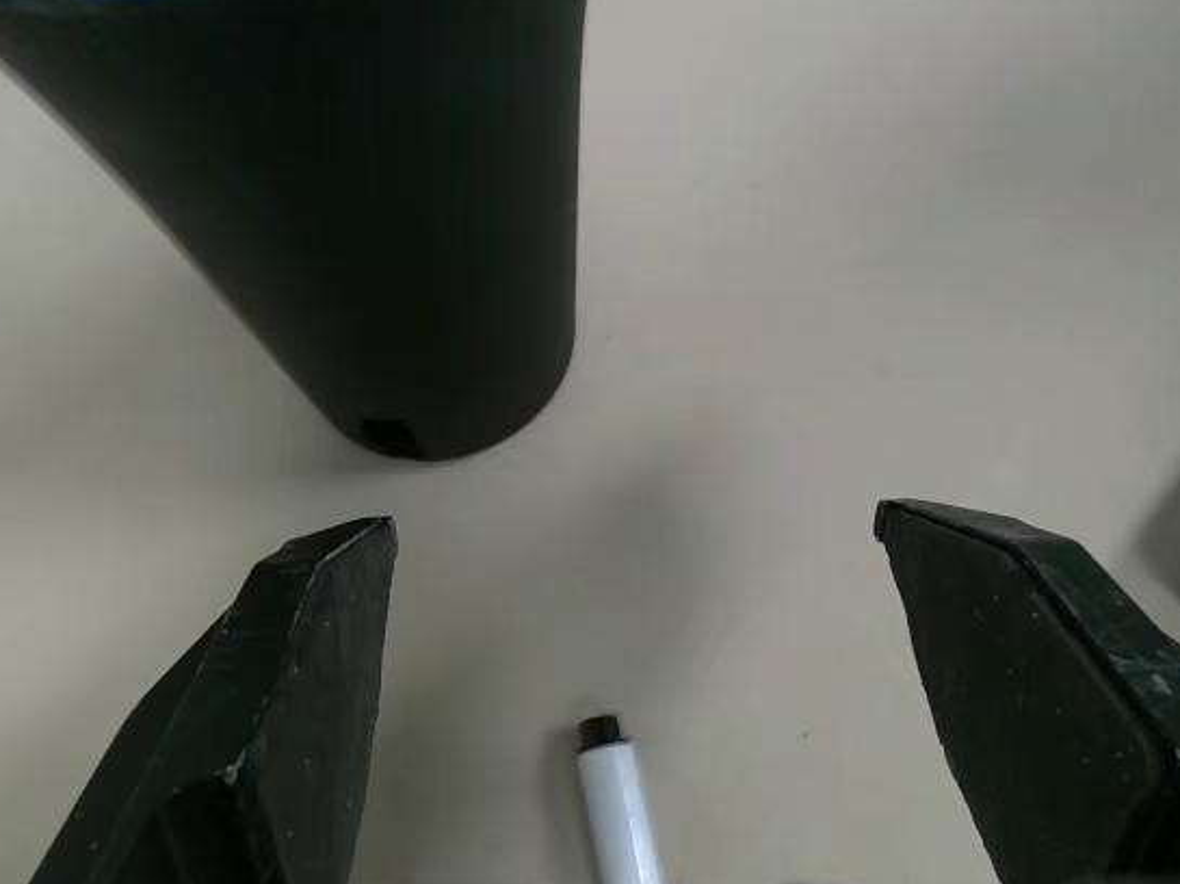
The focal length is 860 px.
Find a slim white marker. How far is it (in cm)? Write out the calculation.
Pixel: (609, 770)
Edge pixels: (592, 829), (649, 818)
Apparent span = sqrt((649 - 592)^2 + (829 - 818)^2) = 58 px
Physical span ≈ 1.1 cm
Distance from the camera = focal length * physical span / apparent span = 860 * 1.1 / 58 = 16.3 cm
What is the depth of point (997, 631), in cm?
7.8
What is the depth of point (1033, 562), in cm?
7.5
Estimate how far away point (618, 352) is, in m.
0.21
